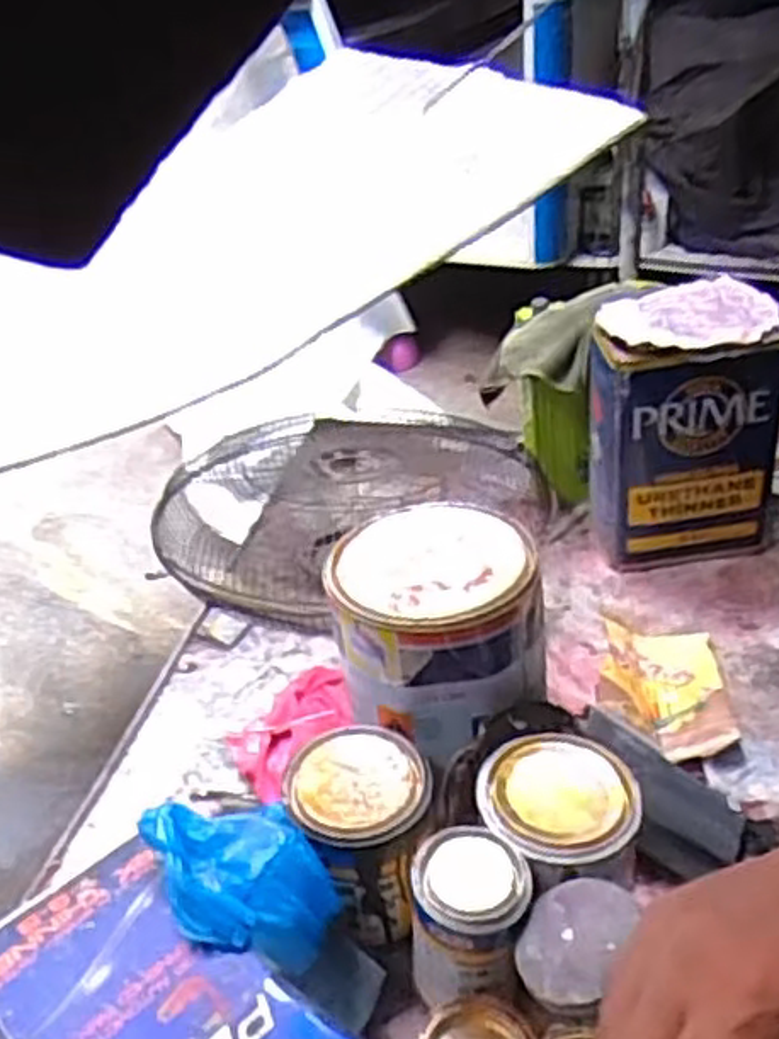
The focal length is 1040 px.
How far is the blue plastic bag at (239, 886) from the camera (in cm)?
65.8
